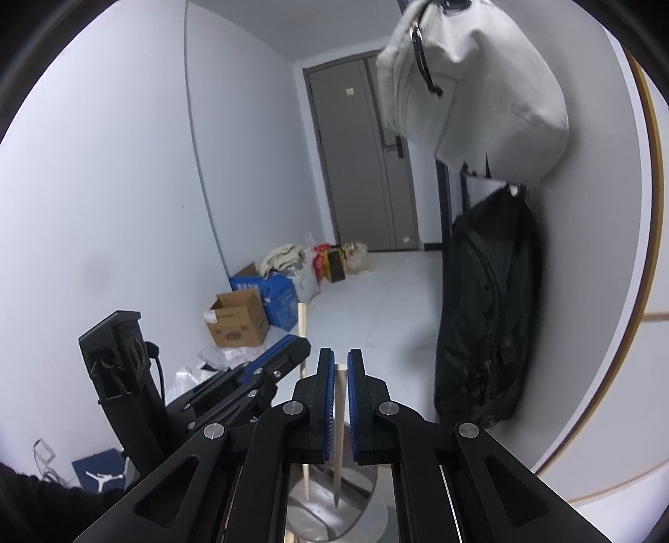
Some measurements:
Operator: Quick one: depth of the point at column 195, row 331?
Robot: About 111 cm.
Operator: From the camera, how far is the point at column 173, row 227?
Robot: About 99 cm.
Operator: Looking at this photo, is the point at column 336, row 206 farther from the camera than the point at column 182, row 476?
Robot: Yes.
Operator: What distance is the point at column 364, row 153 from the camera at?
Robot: About 213 cm.
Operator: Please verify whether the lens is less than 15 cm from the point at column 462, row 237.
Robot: No.
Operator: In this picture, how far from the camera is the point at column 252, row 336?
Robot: About 114 cm.
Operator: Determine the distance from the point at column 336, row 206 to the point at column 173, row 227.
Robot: About 175 cm.
